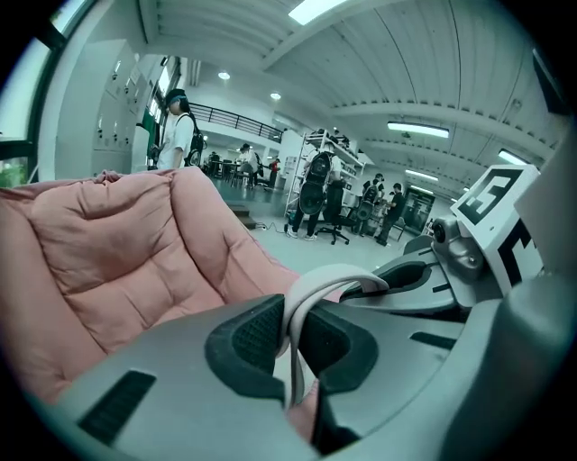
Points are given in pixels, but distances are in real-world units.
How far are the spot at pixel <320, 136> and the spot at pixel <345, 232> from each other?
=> about 223.9 centimetres
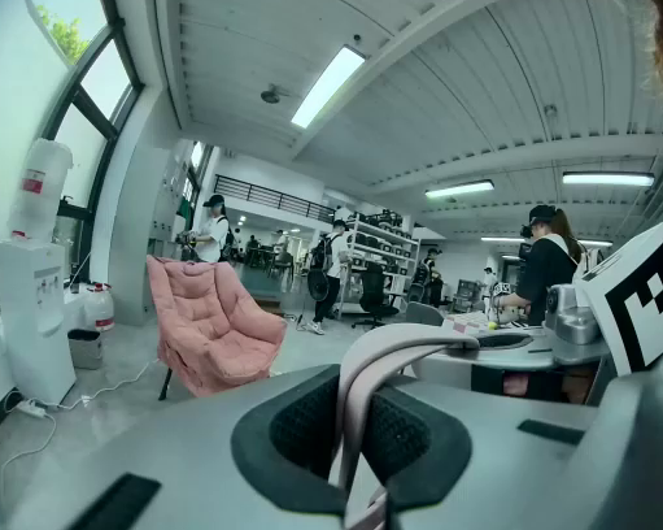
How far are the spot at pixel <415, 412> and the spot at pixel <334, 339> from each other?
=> about 273.7 centimetres
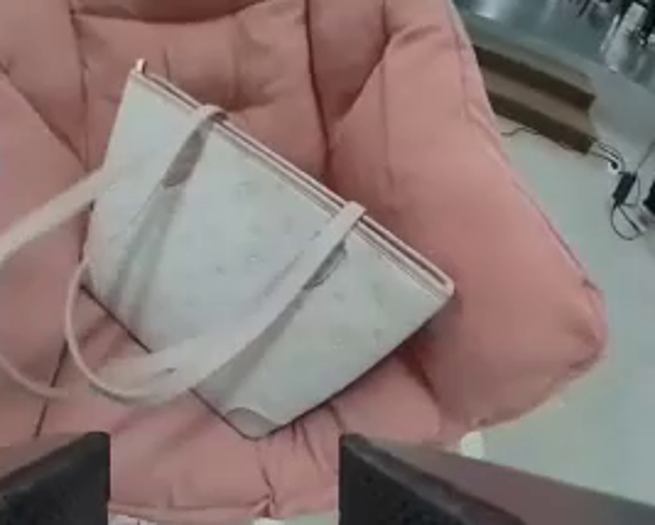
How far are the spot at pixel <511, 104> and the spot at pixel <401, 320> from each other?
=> about 191.6 centimetres
